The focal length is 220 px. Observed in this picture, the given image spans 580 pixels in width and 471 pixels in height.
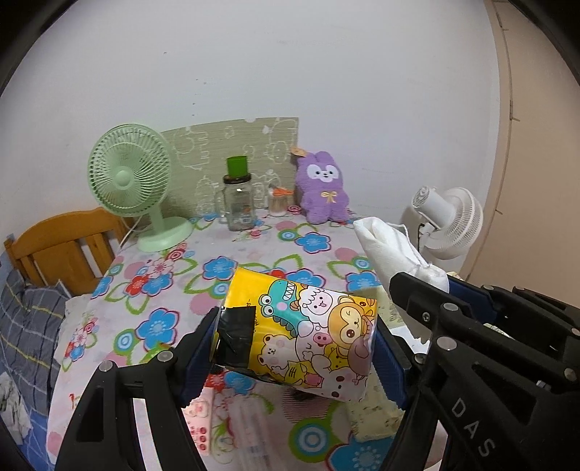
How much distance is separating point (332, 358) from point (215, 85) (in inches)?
26.63

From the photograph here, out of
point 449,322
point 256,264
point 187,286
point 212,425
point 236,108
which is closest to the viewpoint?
point 449,322

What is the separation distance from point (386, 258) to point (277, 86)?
0.62 meters

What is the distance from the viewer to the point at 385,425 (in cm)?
12.2

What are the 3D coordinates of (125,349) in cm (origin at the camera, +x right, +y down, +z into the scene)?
(-27.0, 15.5, 26.0)

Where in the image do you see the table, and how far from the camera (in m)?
[218, 261], 0.462 m

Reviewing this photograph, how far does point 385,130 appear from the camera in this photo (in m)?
0.64

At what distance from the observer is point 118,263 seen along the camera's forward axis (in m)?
0.45

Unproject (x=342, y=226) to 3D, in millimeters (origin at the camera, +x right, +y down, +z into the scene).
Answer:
(136, -73, 590)

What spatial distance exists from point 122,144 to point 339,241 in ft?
1.76

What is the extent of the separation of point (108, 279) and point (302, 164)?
0.60 meters

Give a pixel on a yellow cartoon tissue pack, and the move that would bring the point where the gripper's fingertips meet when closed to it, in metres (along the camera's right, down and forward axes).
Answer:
[301, 335], offset (0.004, 0.001, -0.038)

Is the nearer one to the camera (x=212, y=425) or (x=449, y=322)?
(x=449, y=322)

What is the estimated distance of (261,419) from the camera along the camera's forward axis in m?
0.20

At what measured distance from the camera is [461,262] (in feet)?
3.56

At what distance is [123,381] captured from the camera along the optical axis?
0.183ft

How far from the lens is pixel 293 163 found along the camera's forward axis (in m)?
0.65

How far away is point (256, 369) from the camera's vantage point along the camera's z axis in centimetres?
8.8

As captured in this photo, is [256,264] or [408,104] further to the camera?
[408,104]
